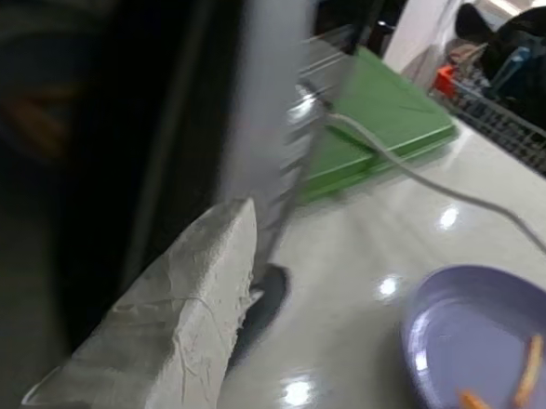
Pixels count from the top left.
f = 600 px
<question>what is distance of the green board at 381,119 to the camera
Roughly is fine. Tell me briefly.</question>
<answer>593 millimetres, roughly.</answer>
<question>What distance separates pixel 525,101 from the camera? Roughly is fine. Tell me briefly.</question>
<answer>Maybe 977 millimetres.</answer>
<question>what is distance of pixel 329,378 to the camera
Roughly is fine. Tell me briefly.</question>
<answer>Somewhere near 386 millimetres.</answer>
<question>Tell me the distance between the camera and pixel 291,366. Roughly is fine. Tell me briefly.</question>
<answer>388 millimetres from the camera.</answer>
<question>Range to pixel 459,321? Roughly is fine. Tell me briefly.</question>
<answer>Looks like 449 millimetres.</answer>
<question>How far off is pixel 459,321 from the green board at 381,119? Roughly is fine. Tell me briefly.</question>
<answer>About 230 millimetres, straight-line.</answer>
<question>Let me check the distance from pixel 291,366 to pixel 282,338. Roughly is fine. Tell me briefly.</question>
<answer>approx 23 millimetres</answer>
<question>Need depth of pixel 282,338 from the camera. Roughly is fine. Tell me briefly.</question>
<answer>Estimated at 405 millimetres.</answer>
